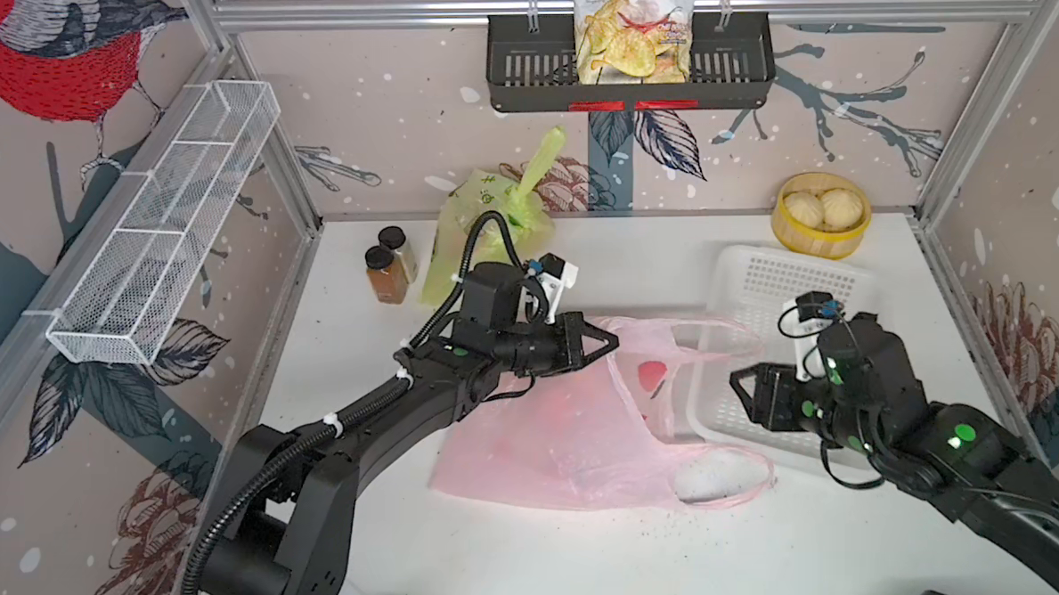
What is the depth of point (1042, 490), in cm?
48.5
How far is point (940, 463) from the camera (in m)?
0.504
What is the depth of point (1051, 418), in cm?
96.1
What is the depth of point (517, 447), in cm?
91.8
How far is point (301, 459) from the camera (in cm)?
47.6
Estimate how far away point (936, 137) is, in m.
1.188
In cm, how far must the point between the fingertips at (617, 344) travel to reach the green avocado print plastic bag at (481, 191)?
32.8
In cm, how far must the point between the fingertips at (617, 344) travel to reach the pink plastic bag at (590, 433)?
13.3
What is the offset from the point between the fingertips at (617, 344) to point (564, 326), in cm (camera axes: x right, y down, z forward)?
-6.7, -3.0, -8.0
